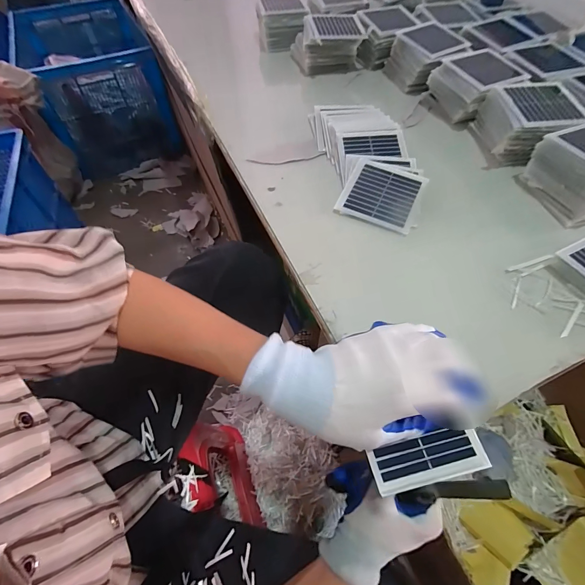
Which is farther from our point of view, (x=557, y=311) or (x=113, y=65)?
(x=113, y=65)

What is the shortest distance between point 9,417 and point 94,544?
104 mm

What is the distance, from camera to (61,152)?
4.327ft

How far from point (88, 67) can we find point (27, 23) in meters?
0.83

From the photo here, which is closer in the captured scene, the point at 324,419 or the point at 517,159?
the point at 324,419

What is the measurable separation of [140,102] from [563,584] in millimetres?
2104

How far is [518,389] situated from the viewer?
0.915 feet

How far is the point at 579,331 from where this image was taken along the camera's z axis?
308 millimetres

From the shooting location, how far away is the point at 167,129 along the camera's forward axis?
5.264ft

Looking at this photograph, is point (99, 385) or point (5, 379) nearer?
point (5, 379)

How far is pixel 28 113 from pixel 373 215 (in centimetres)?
138.4

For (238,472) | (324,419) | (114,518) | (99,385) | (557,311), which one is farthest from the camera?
(238,472)

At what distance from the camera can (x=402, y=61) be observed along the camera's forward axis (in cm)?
56.1

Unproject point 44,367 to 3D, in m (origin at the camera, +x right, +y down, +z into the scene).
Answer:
(-0.204, 0.062, 0.261)

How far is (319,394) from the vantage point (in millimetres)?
217

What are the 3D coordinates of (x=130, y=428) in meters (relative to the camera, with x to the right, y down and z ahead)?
(-0.198, 0.167, 0.387)

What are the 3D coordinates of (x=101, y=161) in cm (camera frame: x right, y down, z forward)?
(-100.0, -68.4, 165.3)

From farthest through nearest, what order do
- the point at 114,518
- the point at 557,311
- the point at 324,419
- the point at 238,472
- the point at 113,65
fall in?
1. the point at 113,65
2. the point at 238,472
3. the point at 557,311
4. the point at 114,518
5. the point at 324,419

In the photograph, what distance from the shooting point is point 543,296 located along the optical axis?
0.33 metres

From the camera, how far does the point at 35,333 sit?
20.6cm

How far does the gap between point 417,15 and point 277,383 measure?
0.77 meters

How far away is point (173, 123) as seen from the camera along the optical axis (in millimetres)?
1610

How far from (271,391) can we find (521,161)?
47.5 centimetres
